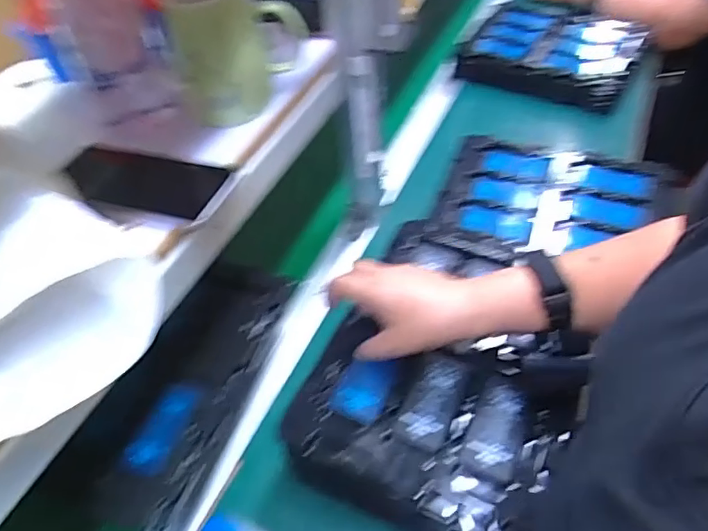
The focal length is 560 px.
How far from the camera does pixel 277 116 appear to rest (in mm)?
544

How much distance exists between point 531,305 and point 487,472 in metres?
0.13

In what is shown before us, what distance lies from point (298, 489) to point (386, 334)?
0.616ft

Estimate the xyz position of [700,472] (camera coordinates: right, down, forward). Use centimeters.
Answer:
(12.9, 7.7, 20.7)

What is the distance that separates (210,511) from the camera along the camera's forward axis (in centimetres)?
51.8

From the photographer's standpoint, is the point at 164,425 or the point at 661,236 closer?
the point at 661,236

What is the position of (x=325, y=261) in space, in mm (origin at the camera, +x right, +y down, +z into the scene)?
(-37, -6, 745)

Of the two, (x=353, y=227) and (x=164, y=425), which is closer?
(x=164, y=425)

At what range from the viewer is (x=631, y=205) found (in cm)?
68.0

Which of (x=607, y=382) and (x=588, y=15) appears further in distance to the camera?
(x=588, y=15)

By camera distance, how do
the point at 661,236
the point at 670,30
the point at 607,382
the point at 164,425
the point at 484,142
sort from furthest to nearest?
1. the point at 670,30
2. the point at 484,142
3. the point at 164,425
4. the point at 661,236
5. the point at 607,382

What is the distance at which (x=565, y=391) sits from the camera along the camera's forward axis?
1.406 ft

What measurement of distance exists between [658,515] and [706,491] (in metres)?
0.02

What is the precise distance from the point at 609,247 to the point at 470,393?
0.539 ft

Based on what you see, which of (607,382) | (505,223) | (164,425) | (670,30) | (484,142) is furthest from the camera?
(670,30)

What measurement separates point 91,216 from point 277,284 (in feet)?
0.94

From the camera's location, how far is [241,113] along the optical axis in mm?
525

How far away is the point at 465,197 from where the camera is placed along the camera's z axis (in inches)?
28.51

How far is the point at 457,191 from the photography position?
2.400 feet

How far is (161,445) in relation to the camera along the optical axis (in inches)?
19.64

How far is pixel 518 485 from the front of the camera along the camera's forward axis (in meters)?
0.42

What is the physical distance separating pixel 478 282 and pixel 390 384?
0.12 meters

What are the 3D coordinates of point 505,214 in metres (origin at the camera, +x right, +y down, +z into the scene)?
(0.192, -0.065, 0.705)
